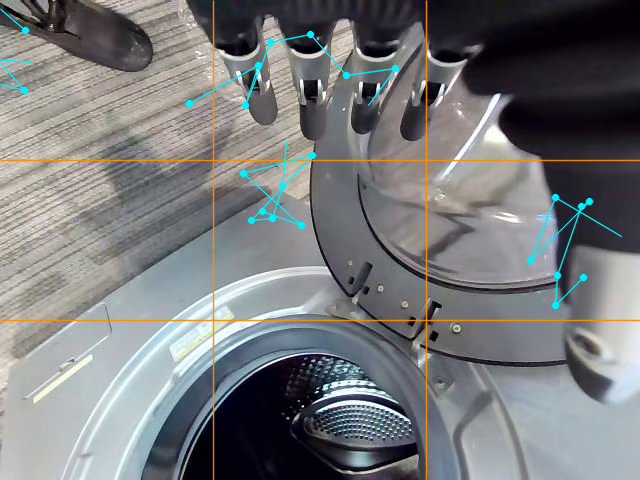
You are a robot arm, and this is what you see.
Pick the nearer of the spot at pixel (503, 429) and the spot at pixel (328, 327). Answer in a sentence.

That's the spot at pixel (503, 429).

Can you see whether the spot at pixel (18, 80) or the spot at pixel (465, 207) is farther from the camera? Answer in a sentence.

I'd go with the spot at pixel (18, 80).

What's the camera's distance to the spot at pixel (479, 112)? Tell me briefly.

Roughly 240 millimetres.

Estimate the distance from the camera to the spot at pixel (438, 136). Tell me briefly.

Around 263 millimetres.

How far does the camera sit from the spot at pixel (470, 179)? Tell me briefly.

Maybe 256 millimetres.

